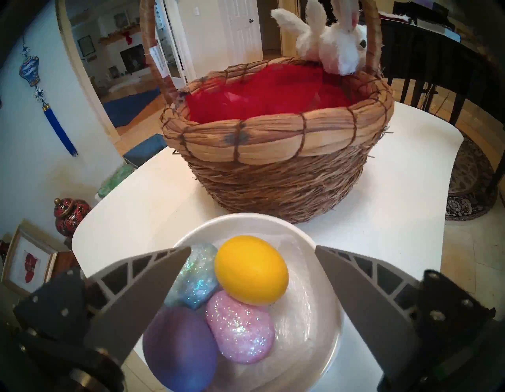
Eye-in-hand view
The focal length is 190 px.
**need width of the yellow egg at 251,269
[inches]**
I'd put it at 1.9 in.

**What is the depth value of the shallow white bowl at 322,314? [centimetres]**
Its depth is about 12.7 cm.

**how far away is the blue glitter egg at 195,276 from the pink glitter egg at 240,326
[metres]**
About 0.044 m apart.

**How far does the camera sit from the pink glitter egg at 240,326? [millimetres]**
Approximately 108 mm.

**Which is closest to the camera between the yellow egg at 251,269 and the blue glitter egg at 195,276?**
The yellow egg is in front.

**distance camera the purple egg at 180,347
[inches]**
The camera is 3.5 in from the purple egg at 180,347.

